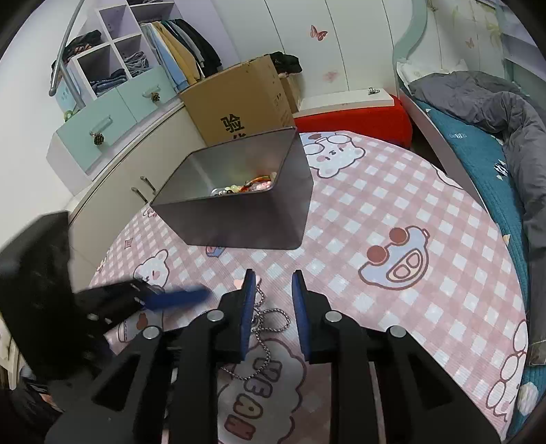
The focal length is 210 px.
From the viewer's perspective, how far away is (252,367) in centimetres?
12.5

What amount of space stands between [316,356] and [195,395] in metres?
0.043

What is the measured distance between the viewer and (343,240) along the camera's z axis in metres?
0.170

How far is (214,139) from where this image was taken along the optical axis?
3.592ft

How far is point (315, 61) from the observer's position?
119.0 centimetres

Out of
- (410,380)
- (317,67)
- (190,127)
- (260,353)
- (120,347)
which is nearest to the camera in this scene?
(410,380)

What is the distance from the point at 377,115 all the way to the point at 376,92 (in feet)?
0.850

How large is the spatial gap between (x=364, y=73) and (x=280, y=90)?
0.714m

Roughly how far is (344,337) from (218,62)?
1.648 m

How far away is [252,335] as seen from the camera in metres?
0.142

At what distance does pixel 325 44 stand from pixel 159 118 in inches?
46.99

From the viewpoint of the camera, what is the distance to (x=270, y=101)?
87.5 cm

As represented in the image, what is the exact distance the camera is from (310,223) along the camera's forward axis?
0.638ft

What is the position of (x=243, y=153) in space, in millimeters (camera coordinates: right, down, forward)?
(-33, -77, 227)

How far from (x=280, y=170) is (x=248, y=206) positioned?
0.033m

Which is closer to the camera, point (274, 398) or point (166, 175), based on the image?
point (274, 398)

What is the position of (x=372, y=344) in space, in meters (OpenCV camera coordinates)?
(0.038, 0.047, 0.065)

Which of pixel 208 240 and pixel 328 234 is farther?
pixel 208 240

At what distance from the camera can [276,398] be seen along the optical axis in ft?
0.342

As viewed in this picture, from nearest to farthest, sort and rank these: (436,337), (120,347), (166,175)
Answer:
(436,337)
(120,347)
(166,175)

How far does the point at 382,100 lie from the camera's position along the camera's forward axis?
3.404ft

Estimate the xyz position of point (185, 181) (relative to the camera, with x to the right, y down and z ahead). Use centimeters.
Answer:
(-10.5, -4.8, 23.8)

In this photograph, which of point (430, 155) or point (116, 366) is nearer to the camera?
point (116, 366)
